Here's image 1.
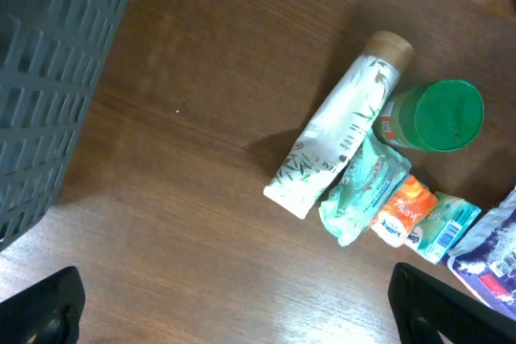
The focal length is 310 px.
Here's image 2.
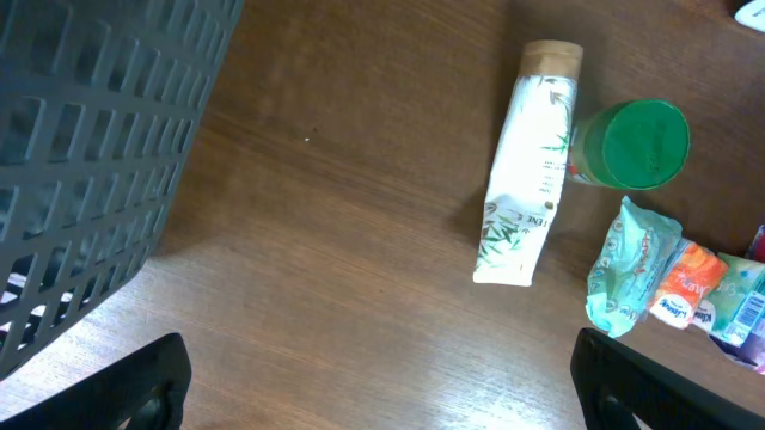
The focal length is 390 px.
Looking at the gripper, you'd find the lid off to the right in this shot.
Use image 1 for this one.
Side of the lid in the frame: right.
